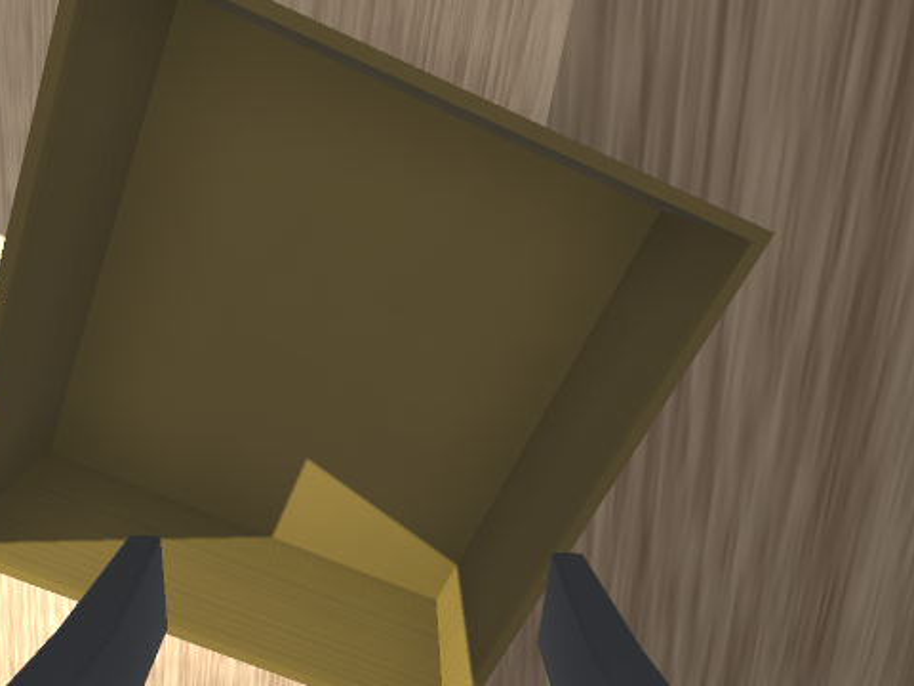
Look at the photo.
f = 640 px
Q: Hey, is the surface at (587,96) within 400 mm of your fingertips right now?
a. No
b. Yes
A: b
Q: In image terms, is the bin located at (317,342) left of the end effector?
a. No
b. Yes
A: b
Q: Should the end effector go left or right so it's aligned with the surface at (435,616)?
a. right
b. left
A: a
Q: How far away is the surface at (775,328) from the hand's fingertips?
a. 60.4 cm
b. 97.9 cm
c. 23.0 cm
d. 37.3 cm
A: c
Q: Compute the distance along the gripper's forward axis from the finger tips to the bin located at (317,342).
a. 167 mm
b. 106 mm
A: a
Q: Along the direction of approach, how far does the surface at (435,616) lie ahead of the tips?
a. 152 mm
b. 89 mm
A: a
